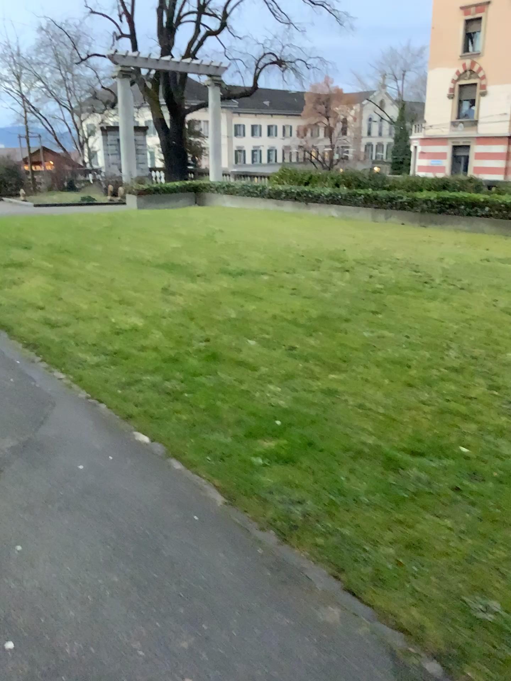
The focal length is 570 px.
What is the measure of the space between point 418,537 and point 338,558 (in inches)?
14.0

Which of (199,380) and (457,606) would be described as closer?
(457,606)

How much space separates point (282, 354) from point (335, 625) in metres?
2.59

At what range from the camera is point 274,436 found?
3.13 metres

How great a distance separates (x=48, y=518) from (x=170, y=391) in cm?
140

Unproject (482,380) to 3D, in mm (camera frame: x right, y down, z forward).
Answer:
(1513, 316, 3768)

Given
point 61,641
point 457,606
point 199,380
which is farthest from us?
point 199,380

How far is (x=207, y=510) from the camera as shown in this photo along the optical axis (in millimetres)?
2521

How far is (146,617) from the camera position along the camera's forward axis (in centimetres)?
191

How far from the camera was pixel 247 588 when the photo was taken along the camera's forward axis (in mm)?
2051

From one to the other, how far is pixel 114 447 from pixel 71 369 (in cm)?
128

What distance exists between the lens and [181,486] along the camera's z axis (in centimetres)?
270

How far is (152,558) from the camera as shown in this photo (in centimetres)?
220

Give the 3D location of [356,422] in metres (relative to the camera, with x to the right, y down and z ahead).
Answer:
(0.59, 0.52, 3.25)

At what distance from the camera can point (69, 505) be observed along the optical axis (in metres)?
2.53

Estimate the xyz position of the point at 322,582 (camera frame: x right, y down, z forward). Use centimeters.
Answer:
(25, 92, 208)

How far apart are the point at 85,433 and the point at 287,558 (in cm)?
151

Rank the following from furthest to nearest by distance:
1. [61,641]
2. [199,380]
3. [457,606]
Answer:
[199,380] > [457,606] > [61,641]

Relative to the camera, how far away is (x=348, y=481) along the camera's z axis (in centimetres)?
269

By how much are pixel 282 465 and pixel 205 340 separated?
2.00m

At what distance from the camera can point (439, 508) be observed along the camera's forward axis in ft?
8.13
